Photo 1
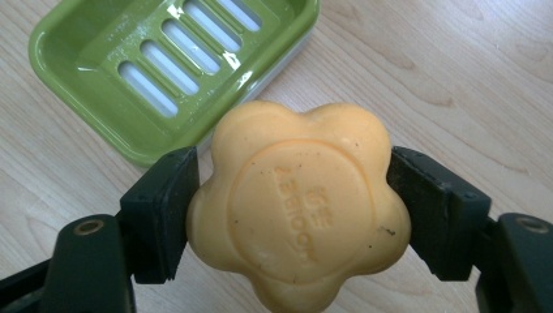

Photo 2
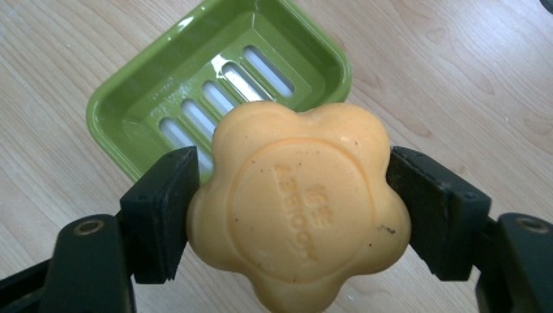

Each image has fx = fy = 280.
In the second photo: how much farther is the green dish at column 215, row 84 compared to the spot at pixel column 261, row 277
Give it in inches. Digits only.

4.2

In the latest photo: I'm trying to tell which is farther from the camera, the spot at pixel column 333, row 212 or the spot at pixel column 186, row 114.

spot at pixel column 186, row 114

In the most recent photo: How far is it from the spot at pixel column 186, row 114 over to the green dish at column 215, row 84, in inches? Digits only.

1.0

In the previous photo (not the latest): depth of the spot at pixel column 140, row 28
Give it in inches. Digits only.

6.2

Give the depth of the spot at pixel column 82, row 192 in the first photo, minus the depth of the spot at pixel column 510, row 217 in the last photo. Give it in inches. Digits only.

3.9

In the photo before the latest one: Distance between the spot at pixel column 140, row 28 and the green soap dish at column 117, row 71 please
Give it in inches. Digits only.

1.1

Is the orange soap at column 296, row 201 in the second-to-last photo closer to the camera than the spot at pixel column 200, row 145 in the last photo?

yes

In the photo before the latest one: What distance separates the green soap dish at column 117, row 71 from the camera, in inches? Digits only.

6.2

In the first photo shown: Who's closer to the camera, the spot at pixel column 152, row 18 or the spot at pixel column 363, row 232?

spot at pixel column 363, row 232

